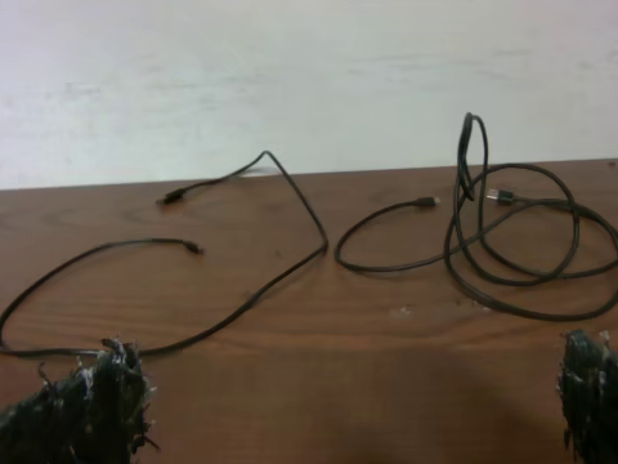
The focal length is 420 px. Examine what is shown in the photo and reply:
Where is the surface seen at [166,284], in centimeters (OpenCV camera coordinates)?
(-13.9, 5.1, 42.5)

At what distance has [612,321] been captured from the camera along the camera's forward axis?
30.2 centimetres

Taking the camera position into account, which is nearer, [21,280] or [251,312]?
[251,312]

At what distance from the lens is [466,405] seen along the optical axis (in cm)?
26.4

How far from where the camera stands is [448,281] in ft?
1.209

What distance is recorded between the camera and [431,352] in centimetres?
30.5

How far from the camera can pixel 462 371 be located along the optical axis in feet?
0.937

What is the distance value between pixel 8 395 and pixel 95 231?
0.815 ft

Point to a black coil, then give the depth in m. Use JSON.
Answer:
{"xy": [541, 316], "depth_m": 0.315}

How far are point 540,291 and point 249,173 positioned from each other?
1.412 ft

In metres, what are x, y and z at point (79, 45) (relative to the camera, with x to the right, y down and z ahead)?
(-0.299, -0.244, 0.568)

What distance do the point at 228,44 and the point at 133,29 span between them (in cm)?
12.2

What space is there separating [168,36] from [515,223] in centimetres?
48.3

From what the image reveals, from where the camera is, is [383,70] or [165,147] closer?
[383,70]

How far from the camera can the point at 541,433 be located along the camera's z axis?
23.9cm

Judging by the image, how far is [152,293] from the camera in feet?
1.366

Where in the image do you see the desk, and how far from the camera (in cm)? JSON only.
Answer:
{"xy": [361, 338], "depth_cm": 32.7}

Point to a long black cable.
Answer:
(268,155)

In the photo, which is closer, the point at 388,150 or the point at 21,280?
the point at 21,280

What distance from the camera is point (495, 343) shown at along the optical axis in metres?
0.302
